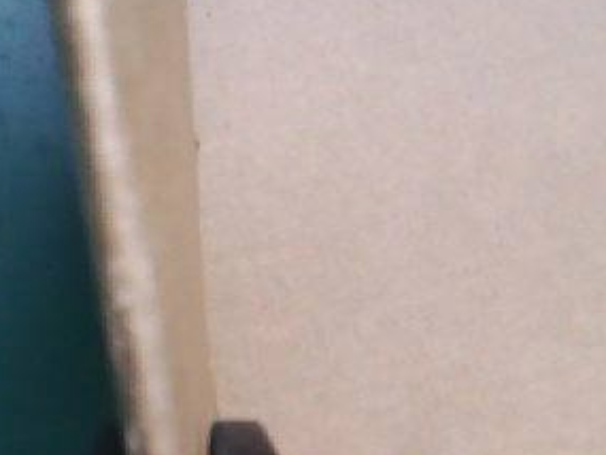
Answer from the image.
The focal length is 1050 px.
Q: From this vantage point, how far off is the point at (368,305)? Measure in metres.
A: 0.195
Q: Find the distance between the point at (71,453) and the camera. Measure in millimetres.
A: 197
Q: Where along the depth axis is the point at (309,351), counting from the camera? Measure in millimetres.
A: 194
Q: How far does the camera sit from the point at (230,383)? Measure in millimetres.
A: 192
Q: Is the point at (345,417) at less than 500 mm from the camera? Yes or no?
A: yes
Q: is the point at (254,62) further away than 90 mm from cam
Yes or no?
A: yes
